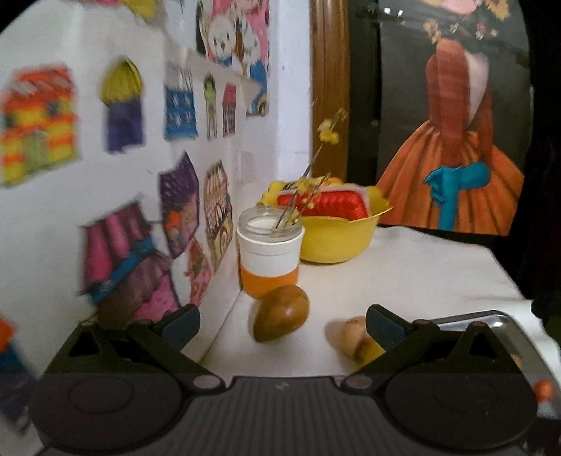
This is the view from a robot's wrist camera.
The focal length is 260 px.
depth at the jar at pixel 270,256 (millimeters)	305
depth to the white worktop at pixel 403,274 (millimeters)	397
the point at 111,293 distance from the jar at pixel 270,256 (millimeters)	203
